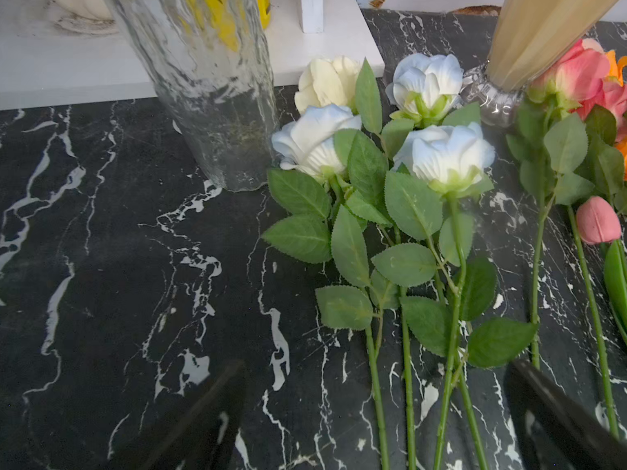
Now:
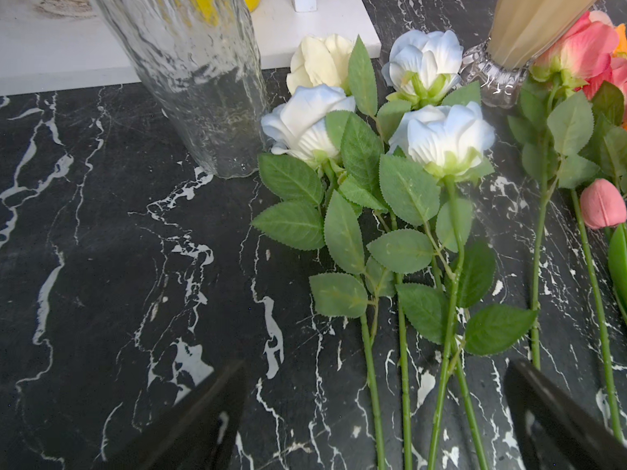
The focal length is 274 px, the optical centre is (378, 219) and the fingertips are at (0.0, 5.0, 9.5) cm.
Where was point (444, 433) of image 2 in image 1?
[448, 446]
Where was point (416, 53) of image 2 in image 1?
[419, 75]
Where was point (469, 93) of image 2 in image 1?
[469, 113]
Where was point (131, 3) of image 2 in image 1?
[158, 29]
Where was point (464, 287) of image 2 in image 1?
[466, 300]
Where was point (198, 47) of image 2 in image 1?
[218, 70]
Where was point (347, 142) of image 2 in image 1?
[354, 159]
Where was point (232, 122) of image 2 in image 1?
[244, 139]
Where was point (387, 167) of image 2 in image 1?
[393, 184]
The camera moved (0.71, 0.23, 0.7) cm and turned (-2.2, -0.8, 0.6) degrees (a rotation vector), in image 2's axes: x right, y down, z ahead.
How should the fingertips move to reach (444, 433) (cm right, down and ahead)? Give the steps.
In image 1: (448, 446)
Lens distortion: small
With the camera's turn undone = (448, 446) rotated by (2.2, 0.8, -0.6) degrees = (452, 429)
Disparity in x = 452 − 444 = 8 px, too small to triangulate
Depth ≈ 19.2 cm
Right of the camera ≈ 4.7 cm
Down from the camera ≈ 14.1 cm
Offset = (right, down, depth) − fingertips = (4.7, 14.1, 19.2) − (0.0, 5.0, 9.5) = (4.7, 9.1, 9.7) cm
If I closed now, would that point be between the fingertips? no
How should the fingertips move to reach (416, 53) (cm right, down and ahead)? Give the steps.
In image 1: (419, 75)
Lens distortion: small
With the camera's turn undone = (419, 75) rotated by (2.2, 0.8, -0.6) degrees = (422, 60)
Disparity in y = 60 − 53 = 7 px, too small to triangulate
Depth ≈ 25.8 cm
Right of the camera ≈ 3.6 cm
Down from the camera ≈ -14.6 cm
Offset = (right, down, depth) − fingertips = (3.6, -14.6, 25.8) − (0.0, 5.0, 9.5) = (3.6, -19.6, 16.3) cm
If I closed now, would that point be between the fingertips? no
